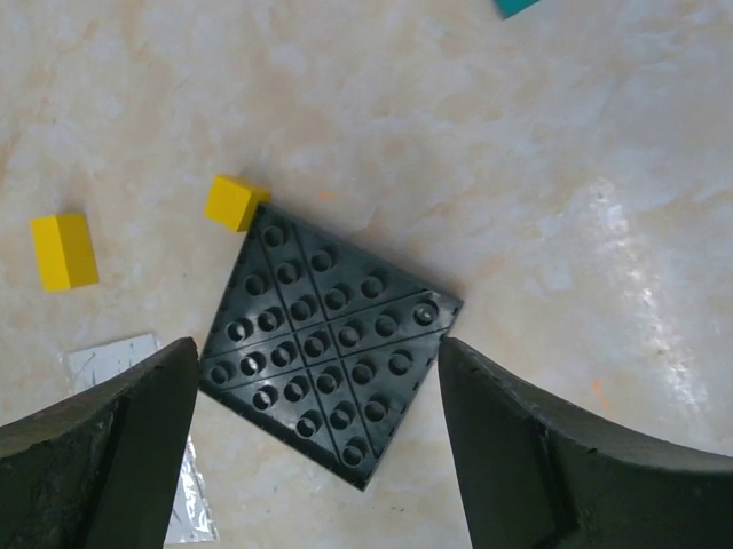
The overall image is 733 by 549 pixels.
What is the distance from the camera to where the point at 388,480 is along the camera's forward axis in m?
0.30

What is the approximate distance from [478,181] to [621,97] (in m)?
0.07

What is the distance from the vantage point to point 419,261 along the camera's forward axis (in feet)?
0.90

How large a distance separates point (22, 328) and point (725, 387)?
449mm

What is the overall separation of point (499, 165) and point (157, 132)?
0.21m

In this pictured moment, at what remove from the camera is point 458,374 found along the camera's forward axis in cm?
12.8

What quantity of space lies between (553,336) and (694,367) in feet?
0.21

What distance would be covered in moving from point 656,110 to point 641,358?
4.69 inches

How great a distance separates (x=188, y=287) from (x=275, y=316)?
0.221 feet

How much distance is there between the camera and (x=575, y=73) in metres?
0.24

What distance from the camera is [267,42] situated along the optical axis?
0.921ft

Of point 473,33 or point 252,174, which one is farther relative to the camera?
point 252,174

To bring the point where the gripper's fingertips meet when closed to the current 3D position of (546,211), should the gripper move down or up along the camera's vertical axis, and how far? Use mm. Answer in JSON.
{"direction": "up", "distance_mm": 53}

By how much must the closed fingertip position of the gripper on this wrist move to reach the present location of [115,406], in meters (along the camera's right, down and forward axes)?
(-0.031, 0.003, -0.061)

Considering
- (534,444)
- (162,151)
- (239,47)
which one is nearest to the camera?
(534,444)

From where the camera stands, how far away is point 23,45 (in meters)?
0.32

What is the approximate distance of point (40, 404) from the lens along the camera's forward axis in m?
0.36

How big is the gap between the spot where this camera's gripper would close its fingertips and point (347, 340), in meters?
0.14

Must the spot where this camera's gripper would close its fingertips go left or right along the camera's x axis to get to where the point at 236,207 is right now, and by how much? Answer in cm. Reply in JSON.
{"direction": "left", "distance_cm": 5.8}

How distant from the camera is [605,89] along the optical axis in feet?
0.80

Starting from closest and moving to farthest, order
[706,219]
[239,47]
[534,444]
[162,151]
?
1. [534,444]
2. [706,219]
3. [239,47]
4. [162,151]

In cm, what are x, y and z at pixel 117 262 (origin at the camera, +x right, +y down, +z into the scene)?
(-17.1, -0.8, 32.8)

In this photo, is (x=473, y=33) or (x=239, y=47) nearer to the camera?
(x=473, y=33)

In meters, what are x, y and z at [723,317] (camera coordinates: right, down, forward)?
(0.167, 0.020, 0.242)

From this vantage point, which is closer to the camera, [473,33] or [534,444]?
[534,444]

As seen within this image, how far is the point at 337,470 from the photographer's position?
0.965 feet

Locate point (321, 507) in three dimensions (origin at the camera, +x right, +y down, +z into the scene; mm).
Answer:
(-29, 148, 312)
